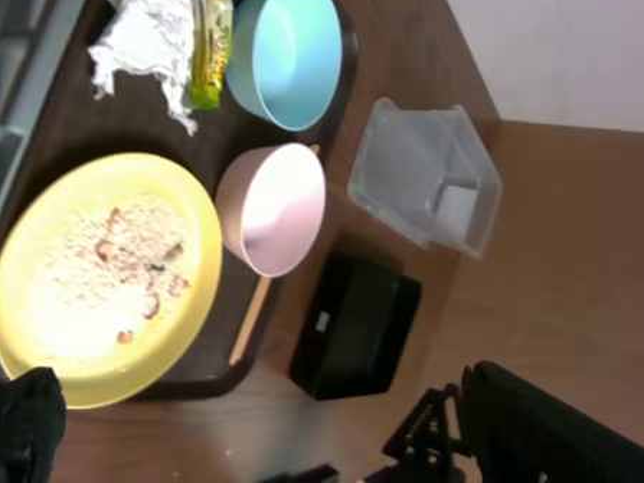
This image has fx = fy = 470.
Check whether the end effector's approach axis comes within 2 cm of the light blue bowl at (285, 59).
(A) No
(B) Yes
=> (A) No
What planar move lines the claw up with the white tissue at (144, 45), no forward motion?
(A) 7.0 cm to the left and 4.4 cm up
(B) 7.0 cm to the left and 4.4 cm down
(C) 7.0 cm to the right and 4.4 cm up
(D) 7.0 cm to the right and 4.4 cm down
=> (A) 7.0 cm to the left and 4.4 cm up
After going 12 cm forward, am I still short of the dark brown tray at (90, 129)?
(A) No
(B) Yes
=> (B) Yes
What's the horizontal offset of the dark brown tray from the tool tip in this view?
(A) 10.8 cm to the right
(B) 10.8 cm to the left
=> (B) 10.8 cm to the left
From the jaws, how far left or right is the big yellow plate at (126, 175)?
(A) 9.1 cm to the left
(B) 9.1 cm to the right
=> (A) 9.1 cm to the left
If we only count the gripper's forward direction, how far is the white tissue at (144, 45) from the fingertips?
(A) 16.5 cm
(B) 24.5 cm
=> (B) 24.5 cm
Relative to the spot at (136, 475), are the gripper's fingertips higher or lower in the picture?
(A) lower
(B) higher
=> (B) higher
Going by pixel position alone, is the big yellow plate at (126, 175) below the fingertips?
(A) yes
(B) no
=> (B) no
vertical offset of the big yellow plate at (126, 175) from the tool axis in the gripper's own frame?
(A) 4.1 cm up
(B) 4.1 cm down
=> (B) 4.1 cm down
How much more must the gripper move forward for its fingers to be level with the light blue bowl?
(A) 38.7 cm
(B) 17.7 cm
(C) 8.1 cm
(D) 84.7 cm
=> (A) 38.7 cm
